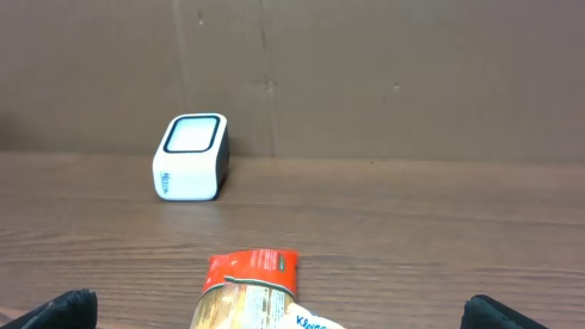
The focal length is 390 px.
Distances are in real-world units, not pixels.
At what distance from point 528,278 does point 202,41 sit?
52.9cm

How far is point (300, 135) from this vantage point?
2.093 feet

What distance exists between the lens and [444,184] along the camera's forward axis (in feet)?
1.77

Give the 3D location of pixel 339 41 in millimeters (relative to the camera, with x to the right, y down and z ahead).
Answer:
(68, -179, 566)

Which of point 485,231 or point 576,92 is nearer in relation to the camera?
point 485,231

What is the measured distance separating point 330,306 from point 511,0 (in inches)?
17.56

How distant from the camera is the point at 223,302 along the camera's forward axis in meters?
0.30

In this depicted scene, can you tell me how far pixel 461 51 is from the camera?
1.769 feet

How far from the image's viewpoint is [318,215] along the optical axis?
48.5cm

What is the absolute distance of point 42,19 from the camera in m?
0.65

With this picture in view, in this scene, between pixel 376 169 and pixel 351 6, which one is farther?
pixel 376 169

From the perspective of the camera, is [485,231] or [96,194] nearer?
[485,231]

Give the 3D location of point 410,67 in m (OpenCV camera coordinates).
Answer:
(0.167, -0.139, 0.560)

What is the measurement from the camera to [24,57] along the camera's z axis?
693mm

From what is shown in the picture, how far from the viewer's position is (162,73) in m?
0.65

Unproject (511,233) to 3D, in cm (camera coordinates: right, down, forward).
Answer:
(23.9, 7.5, 42.8)

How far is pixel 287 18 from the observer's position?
1.864ft

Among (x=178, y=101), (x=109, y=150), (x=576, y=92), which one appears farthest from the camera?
(x=109, y=150)

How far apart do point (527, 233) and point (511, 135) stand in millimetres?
194

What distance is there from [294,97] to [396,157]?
0.19m

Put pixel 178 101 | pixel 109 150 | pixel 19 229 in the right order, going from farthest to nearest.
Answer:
pixel 109 150 > pixel 178 101 > pixel 19 229

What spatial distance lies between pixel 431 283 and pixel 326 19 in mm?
382

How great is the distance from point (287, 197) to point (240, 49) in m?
0.24
